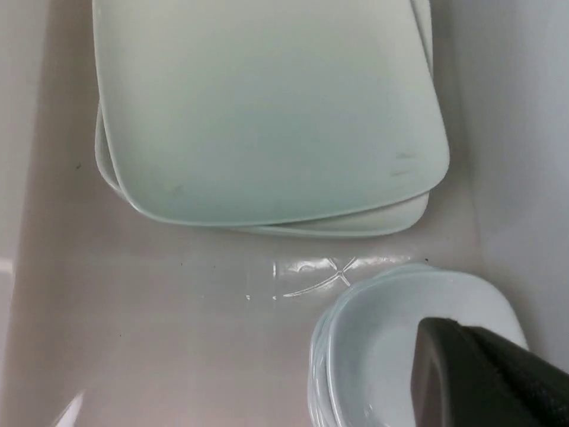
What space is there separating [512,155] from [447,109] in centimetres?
8.5

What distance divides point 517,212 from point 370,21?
7.27 inches

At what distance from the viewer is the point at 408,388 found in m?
0.337

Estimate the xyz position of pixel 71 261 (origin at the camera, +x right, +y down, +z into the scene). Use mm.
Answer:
(-145, 33, 358)

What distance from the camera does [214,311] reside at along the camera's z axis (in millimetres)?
366

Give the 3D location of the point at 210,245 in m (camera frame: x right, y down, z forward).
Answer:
(-0.053, 0.023, 0.380)

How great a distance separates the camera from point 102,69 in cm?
36.5

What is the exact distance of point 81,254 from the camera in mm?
361

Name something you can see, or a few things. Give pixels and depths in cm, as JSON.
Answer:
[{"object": "white square plate", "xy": [266, 107], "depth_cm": 40.1}, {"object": "small white dish", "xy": [377, 355], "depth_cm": 33.7}]

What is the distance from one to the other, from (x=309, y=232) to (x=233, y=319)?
3.15 inches

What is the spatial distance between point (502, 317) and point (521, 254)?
5.8cm

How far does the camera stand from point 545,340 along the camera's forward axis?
35.4 cm

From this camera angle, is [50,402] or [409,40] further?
[409,40]

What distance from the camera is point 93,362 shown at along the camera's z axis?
341 mm

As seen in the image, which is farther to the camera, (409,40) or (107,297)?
(409,40)

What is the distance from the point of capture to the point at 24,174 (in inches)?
14.58

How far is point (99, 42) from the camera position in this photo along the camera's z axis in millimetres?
372
